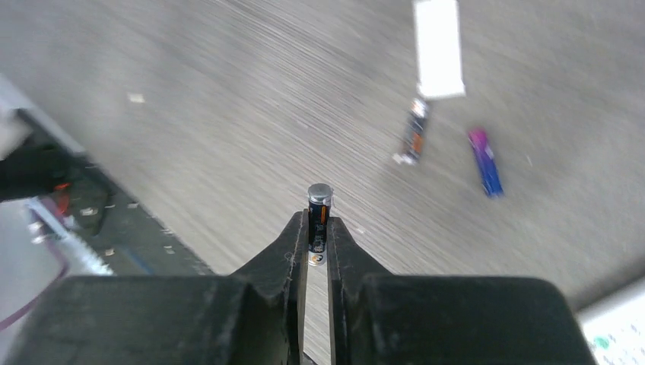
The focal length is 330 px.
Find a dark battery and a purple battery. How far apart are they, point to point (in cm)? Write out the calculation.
Dark battery: at (408, 156), depth ≈ 23.2 cm
Purple battery: at (482, 151), depth ≈ 20.7 cm
Offset across the image ≈ 4.0 cm
Depth offset = 23.2 - 20.7 = 2.5 cm
Straight-line distance = √(offset across the image² + depth offset²) = √(4.0² + 2.5²) = 4.7 cm
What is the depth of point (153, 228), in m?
0.351
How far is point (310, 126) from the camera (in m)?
0.262
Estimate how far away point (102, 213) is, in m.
0.377
